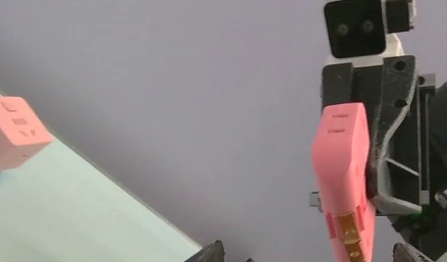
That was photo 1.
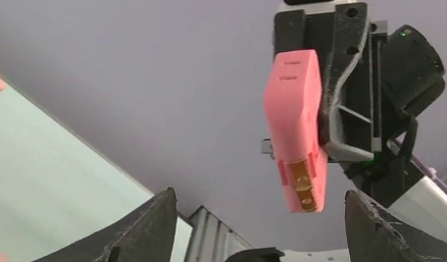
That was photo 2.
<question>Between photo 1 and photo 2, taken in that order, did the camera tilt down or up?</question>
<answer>down</answer>
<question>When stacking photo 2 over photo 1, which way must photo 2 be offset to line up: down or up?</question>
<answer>down</answer>
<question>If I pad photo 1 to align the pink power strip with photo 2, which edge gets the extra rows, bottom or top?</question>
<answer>bottom</answer>
